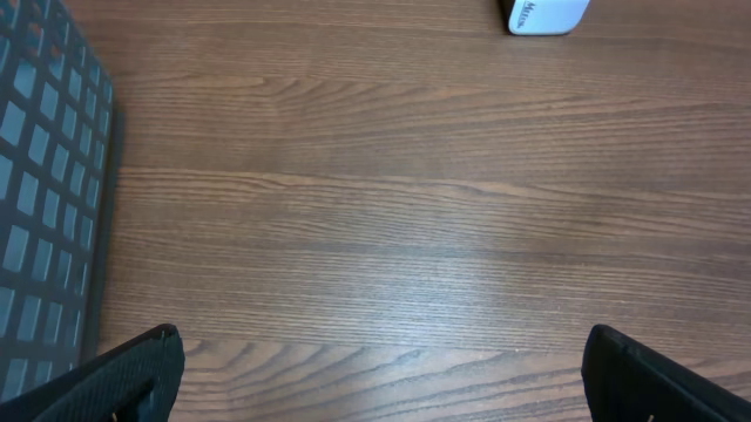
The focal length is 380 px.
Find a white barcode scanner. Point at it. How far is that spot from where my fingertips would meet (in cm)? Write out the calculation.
Where the fingertips would meet: pixel (372, 346), depth: about 9.5 cm
White barcode scanner: pixel (538, 16), depth: about 45.1 cm
Ahead = object depth - fingertip depth = 45.1 - 9.5 = 35.6 cm
Right of the fingertips: about 19.3 cm
Down from the fingertips: about -26.6 cm
Straight-line distance = sqrt(ahead^2 + right^2 + down^2) = sqrt(35.6^2 + 19.3^2 + (-26.6)^2) = 48.5 cm
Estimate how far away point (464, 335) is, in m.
0.327
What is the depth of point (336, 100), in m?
0.424
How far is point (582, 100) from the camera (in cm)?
43.6
